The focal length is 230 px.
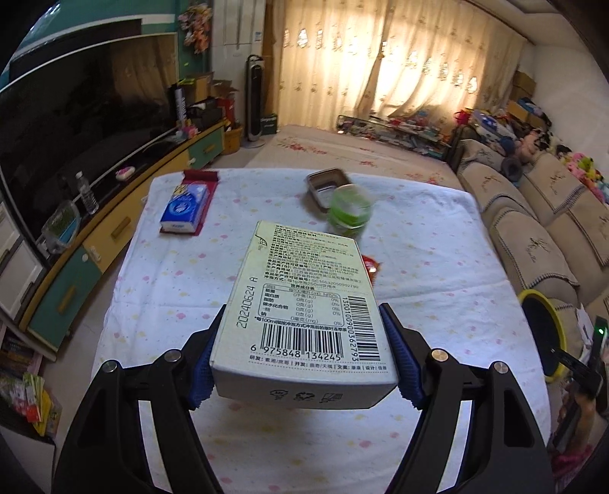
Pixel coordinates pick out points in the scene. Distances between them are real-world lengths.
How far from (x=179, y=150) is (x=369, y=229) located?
4.810 ft

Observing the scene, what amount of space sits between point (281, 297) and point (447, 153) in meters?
2.715

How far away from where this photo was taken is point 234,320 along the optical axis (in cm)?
8.2

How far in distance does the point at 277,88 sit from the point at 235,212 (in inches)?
99.44

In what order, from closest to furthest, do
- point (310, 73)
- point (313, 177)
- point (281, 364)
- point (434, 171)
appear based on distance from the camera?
point (281, 364)
point (313, 177)
point (434, 171)
point (310, 73)

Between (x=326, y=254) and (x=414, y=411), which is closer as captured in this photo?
(x=326, y=254)

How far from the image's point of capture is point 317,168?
1554 millimetres

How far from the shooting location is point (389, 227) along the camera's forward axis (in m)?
0.337

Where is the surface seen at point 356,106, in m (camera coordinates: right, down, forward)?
(0.601, -1.638, 2.260)

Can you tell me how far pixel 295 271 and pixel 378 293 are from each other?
17.7 cm

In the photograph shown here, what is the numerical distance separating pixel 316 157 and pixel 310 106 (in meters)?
1.138

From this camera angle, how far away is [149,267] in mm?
245

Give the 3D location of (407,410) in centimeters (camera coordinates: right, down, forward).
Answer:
(9.7, 15.0, 16.5)

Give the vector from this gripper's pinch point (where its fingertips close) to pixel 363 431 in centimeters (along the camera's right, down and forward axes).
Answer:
(5.2, 12.3, 2.2)

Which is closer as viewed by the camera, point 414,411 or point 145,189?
point 414,411

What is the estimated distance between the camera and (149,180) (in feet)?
3.622

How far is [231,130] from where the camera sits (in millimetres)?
1892

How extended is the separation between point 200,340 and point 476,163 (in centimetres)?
226.5

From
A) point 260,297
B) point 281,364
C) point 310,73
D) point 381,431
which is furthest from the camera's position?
point 310,73

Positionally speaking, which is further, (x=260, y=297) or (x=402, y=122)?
(x=402, y=122)

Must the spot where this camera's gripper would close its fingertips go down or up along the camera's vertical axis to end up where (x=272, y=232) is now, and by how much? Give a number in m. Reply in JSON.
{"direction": "up", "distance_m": 0.044}

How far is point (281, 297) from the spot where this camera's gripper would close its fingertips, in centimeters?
3.8

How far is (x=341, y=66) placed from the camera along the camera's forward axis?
1.941 m

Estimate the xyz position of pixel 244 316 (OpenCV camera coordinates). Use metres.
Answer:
(-0.023, 0.026, 0.085)

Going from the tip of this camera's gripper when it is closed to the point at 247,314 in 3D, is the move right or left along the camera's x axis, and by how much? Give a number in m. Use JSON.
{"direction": "left", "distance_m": 0.021}

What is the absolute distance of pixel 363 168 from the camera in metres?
1.631

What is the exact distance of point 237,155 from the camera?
1.904m
